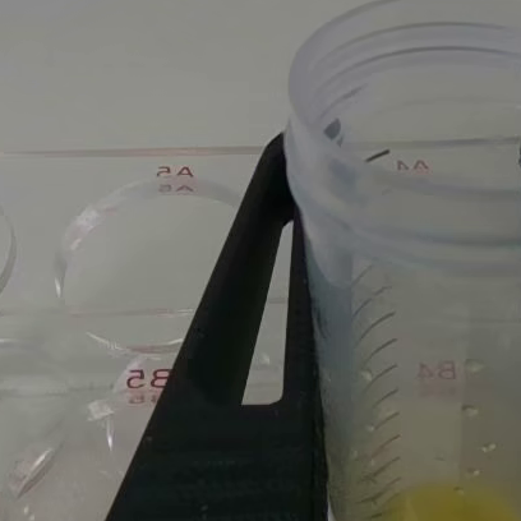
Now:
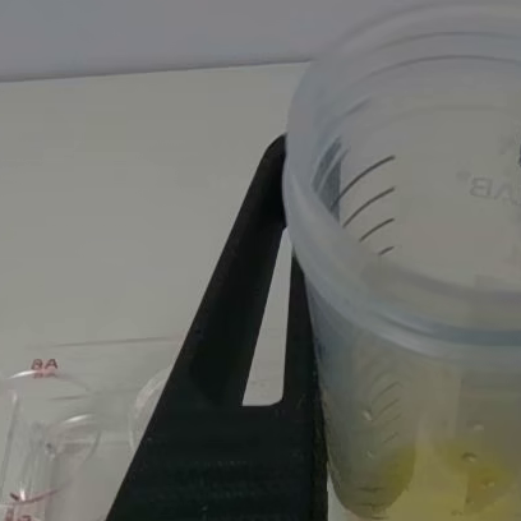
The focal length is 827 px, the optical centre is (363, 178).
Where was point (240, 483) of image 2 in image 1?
on the gripper
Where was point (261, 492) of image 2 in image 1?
on the gripper
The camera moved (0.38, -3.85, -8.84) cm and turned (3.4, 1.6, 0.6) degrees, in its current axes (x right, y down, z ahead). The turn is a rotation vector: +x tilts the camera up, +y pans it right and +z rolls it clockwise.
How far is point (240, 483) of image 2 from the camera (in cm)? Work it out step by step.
Same point in image 1: it moves with the camera, so can't triangulate
Estimated depth ≈ 7.0 cm
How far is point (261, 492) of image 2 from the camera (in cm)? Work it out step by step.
Same point in image 1: it moves with the camera, so can't triangulate
Estimated depth ≈ 6.9 cm
